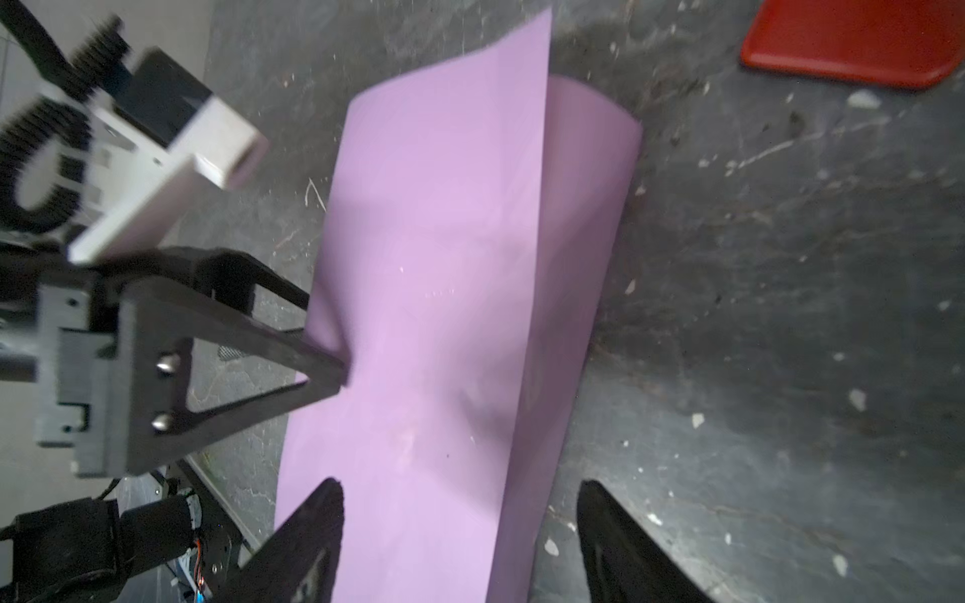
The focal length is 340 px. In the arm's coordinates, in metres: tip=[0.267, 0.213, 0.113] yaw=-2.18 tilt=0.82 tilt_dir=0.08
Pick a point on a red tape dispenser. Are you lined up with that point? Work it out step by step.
Red tape dispenser: pixel (856, 41)
Going straight down, the gripper lands at: (510, 462)
Offset right in the picture ≈ 0.112 m
Offset up in the picture ≈ 0.135 m
Picture right, in the arm's axes = (cos(yaw), sin(yaw)) = (cos(-2.18), sin(-2.18)) = (-0.572, -0.820)
Picture up, in the arm's axes = (-sin(yaw), cos(yaw)) = (0.820, -0.572)
Move = offset right * picture right + offset up * picture up = 0.112 * (-0.572, -0.820) + 0.135 * (0.820, -0.572) = (0.047, -0.169) m
Target = tip + move = (0.267, 0.213) + (0.047, -0.169) = (0.314, 0.044) m
Length of the move = sqrt(0.047^2 + (-0.169)^2) = 0.175 m
Lined up (within 0.02 m)? 0.175 >= 0.02, so no
